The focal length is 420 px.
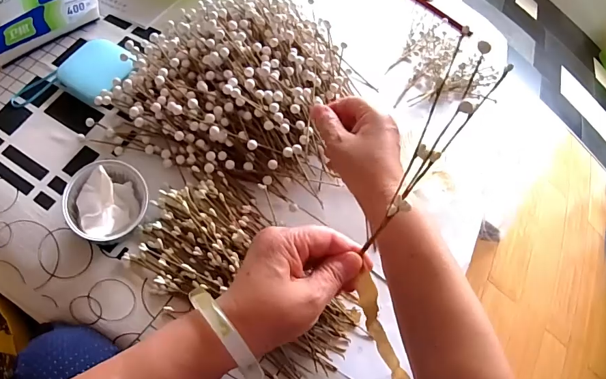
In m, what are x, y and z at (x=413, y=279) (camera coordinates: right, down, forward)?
(0.089, 0.070, 0.322)

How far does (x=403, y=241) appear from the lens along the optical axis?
33.0 centimetres

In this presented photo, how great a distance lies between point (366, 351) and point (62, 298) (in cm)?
31.4

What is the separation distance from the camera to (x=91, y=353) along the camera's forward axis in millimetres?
287

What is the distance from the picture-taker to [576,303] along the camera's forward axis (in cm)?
109.4

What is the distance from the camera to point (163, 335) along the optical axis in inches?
9.93

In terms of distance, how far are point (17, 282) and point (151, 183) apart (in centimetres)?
17.8

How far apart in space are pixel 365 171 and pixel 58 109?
1.164ft

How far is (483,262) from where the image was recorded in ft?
3.337

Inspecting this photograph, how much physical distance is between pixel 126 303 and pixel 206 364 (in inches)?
5.84

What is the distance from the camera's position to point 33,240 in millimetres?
352

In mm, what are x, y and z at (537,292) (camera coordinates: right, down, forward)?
(685, 271, 1050)

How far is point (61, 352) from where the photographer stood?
10.70 inches

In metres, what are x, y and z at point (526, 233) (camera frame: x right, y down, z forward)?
(0.671, 0.107, 1.123)

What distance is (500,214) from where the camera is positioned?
109.4cm

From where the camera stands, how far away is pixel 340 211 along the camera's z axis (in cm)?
47.3
